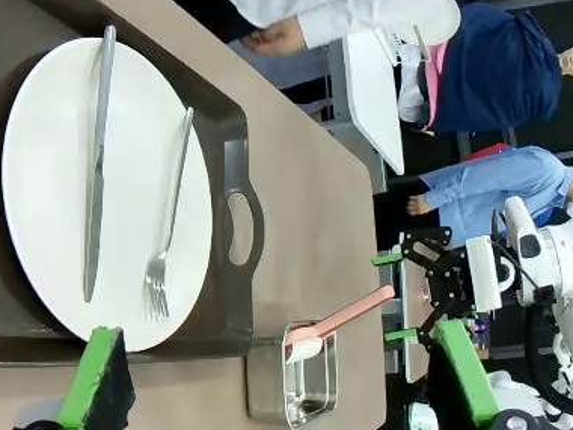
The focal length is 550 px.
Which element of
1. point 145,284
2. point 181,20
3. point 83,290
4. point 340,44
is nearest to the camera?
point 83,290

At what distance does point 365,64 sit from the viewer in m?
1.515

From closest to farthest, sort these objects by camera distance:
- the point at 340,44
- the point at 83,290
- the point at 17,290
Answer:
the point at 17,290, the point at 83,290, the point at 340,44

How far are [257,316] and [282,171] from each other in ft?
0.749

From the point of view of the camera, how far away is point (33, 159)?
0.349 m

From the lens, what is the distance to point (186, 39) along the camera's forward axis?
0.585 meters

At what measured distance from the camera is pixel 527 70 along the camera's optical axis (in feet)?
6.921

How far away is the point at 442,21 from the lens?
6.064 feet

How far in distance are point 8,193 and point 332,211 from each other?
717 mm

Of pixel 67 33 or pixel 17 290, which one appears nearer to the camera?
pixel 17 290

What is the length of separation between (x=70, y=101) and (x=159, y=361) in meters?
0.223

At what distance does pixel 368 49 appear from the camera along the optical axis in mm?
1583

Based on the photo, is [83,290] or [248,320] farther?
[248,320]

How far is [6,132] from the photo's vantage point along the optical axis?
320 millimetres

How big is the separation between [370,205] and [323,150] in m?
0.302

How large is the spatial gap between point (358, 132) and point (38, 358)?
120.1 centimetres

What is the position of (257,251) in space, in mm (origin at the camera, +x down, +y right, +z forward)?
(42, -34, 631)

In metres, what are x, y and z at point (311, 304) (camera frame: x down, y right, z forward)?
(0.138, 0.039, 0.839)

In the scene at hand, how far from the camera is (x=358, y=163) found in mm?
1189

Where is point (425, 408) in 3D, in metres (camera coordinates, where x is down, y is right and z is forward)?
(0.787, 0.567, 2.089)

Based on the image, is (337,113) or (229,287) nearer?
(229,287)

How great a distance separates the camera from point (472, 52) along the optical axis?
2.174 m

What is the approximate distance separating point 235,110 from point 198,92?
0.069m
